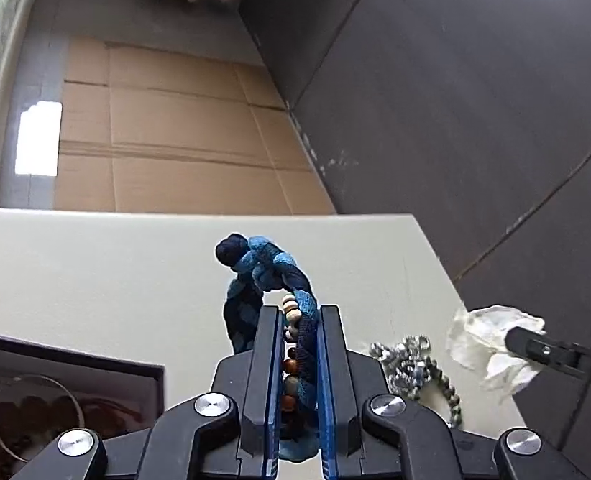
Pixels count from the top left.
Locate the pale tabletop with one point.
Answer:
[120, 273]
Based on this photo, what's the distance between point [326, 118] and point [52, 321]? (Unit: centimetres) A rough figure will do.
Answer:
104cm.
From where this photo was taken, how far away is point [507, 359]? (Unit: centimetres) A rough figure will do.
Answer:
29cm.
